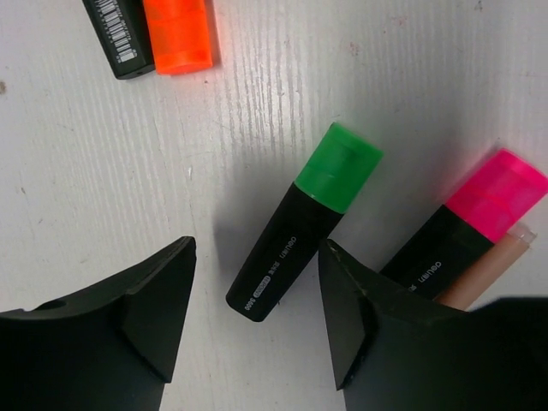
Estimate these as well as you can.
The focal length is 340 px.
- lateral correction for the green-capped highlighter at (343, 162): right
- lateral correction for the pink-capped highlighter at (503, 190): right
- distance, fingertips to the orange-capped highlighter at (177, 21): 4 inches
